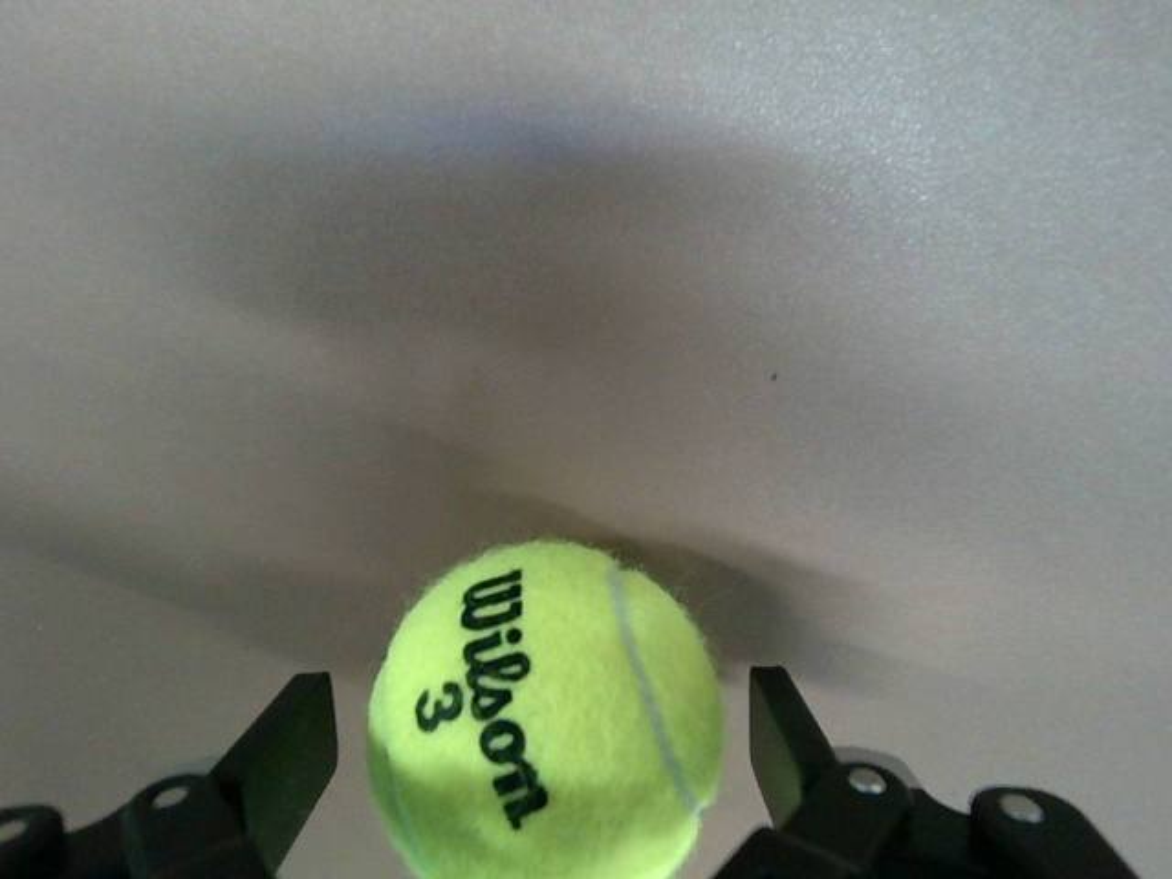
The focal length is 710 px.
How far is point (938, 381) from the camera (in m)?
0.137
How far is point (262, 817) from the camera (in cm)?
11.7
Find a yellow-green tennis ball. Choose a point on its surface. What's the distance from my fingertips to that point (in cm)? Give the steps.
Where the fingertips would meet: pixel (543, 700), depth: about 16.4 cm
Yellow-green tennis ball: pixel (546, 718), depth: about 10.9 cm
Ahead = object depth - fingertip depth = 10.9 - 16.4 = -5.5 cm
Right of the fingertips: about 0.4 cm
Down from the fingertips: about -1.7 cm
Straight-line distance = sqrt(ahead^2 + right^2 + down^2) = sqrt((-5.5)^2 + 0.4^2 + (-1.7)^2) = 5.8 cm
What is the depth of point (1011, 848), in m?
0.091
